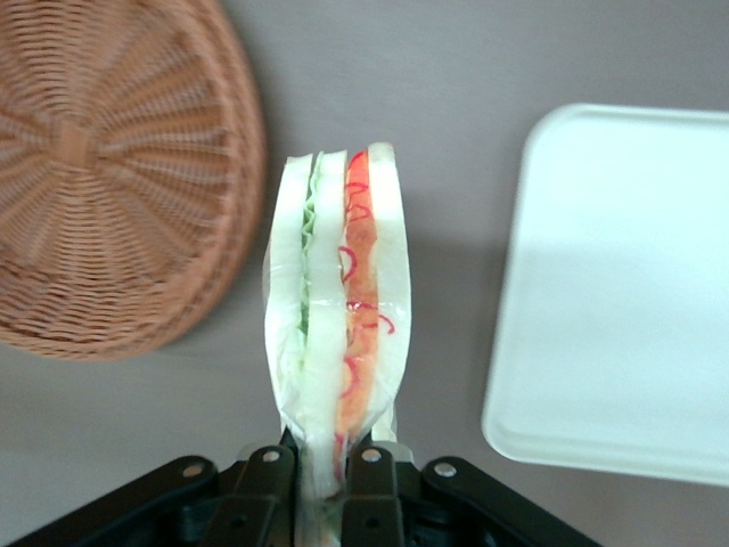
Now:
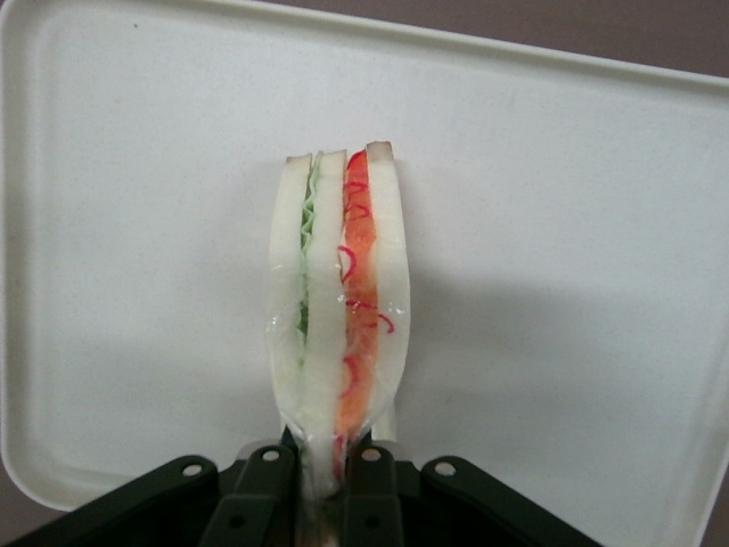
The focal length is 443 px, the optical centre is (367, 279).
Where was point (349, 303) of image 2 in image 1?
moved
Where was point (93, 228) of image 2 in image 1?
[561, 269]
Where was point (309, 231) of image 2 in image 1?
moved
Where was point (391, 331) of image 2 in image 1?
moved
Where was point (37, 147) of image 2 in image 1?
[530, 217]
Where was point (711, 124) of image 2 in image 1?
out of view
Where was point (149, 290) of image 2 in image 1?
[596, 309]
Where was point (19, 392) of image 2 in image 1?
[493, 382]
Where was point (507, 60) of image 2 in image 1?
out of view
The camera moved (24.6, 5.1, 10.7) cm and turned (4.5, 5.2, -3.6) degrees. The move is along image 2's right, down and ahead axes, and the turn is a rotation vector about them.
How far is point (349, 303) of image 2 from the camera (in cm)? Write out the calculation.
Same point in image 1: it moved, so can't triangulate
Estimated depth ≈ 15.0 cm
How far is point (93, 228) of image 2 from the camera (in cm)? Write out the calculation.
Same point in image 1: (561, 269)
Lens distortion: small
Corrected for the turn = (561, 269) rotated by (-4.5, -5.2, 3.6) degrees = (514, 314)
Shift in x = 514 - 93 = 421 px
Pixels from centre = 514 - 367 = 147 px
Depth = (focal length × move right - pixels from centre × move ahead) / shift = (443 × 24.6 - 147 × 10.7) / 421 = (10897.8 - 1572.9) / 421 = 9324.9 / 421 = 22.1 cm
